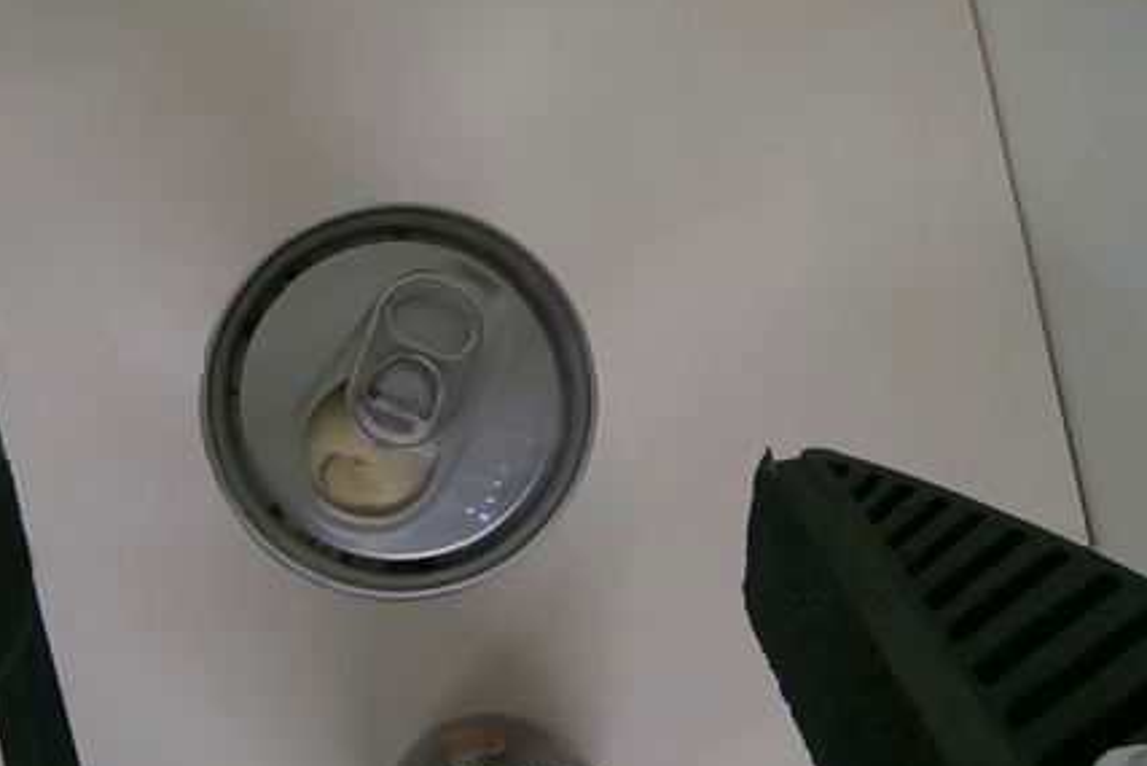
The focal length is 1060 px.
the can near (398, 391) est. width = 0.054 metres
